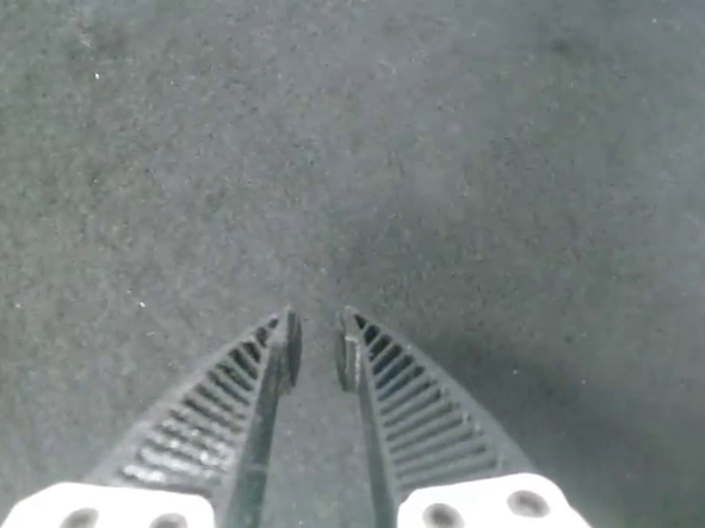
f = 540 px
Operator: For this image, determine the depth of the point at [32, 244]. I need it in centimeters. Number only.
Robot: 17.0
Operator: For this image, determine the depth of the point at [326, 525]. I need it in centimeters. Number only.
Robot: 15.1
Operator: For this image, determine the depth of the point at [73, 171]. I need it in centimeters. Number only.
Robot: 17.4
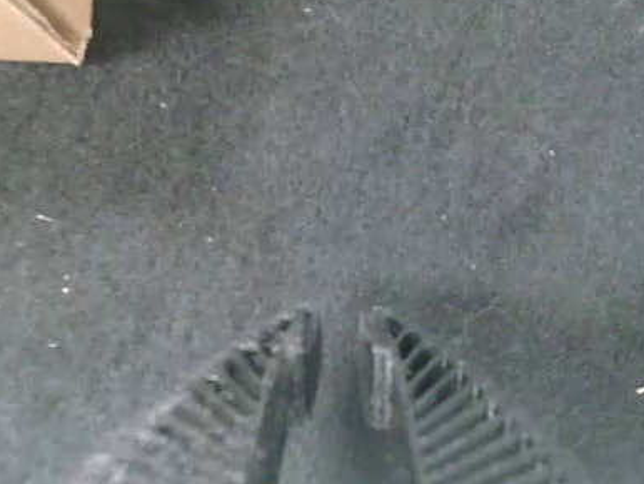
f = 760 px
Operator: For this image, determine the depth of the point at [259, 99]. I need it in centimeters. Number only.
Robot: 13.8
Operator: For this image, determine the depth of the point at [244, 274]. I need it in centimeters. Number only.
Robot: 13.4
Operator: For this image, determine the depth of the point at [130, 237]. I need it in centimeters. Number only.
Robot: 13.6
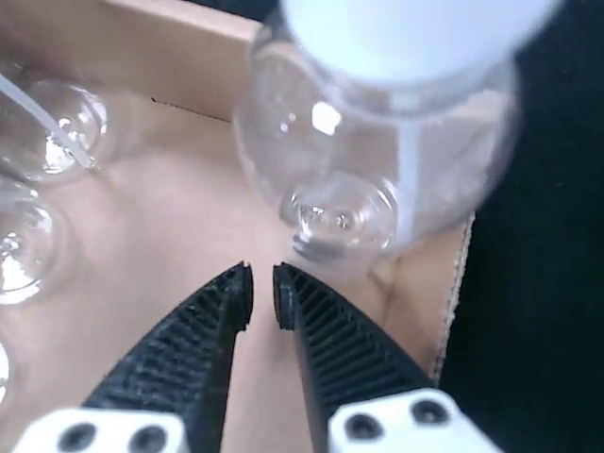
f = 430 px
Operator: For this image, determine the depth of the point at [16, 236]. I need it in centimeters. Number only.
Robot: 15.1
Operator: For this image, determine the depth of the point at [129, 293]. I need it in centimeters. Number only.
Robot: 14.7
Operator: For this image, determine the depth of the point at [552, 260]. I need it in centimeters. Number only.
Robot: 14.1
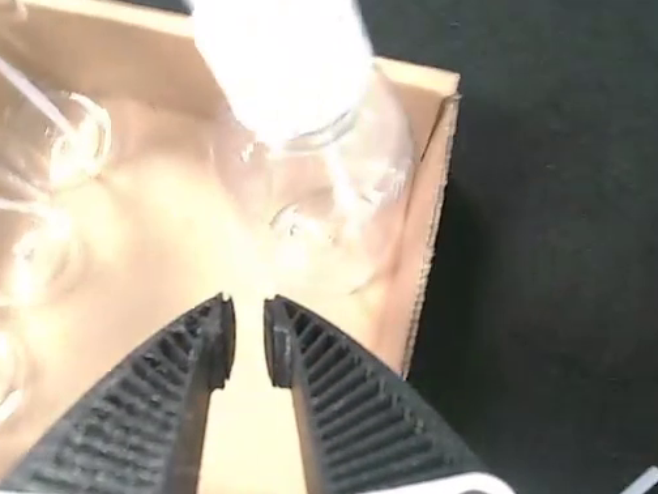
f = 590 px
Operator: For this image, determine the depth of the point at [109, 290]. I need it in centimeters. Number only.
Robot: 20.1
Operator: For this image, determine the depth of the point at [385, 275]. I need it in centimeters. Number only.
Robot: 19.7
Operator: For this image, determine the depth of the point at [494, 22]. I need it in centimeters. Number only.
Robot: 21.8
